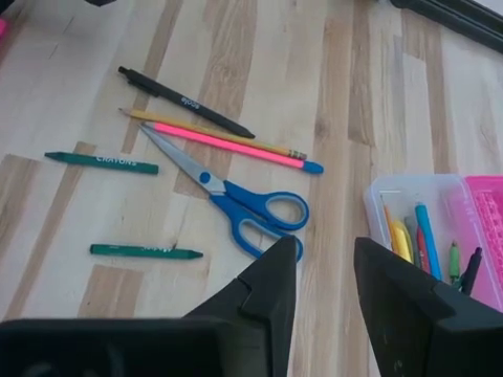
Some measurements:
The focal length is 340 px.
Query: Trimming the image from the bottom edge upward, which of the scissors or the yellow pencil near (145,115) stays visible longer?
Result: The yellow pencil.
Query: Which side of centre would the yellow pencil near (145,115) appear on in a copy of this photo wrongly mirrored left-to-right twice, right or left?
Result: Left.
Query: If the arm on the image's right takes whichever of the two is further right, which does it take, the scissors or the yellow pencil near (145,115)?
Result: The scissors.
